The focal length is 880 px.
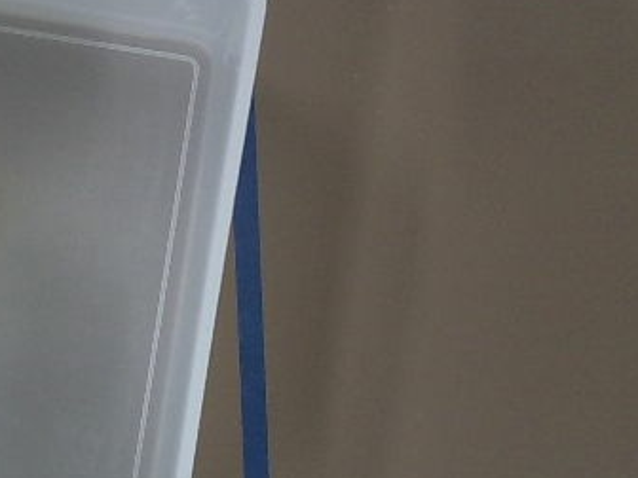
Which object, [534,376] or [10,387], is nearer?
[10,387]

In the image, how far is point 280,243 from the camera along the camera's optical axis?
1.129 feet

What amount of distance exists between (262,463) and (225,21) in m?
0.170

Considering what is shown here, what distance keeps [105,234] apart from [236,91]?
0.382ft

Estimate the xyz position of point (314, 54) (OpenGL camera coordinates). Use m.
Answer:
(-0.002, 0.072, -0.342)

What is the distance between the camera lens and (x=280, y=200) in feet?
1.126

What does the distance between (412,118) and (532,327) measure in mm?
95

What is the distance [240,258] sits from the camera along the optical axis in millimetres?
342

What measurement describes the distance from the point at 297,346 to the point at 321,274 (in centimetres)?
3.0

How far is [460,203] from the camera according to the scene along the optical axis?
1.159 feet

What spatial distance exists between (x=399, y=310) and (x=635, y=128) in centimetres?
11.7

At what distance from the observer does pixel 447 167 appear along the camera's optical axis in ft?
1.154

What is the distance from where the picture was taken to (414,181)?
0.350 metres

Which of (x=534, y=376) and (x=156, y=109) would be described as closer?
(x=156, y=109)

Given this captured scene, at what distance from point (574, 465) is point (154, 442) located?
16.6 centimetres

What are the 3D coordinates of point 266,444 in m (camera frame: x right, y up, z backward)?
(-0.021, -0.081, -0.347)

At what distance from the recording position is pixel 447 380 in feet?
1.168

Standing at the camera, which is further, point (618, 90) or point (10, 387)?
point (618, 90)

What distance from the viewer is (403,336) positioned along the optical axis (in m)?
0.353

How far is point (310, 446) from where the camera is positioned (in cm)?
35.0

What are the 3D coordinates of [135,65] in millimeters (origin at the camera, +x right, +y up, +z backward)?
(-70, 67, -332)
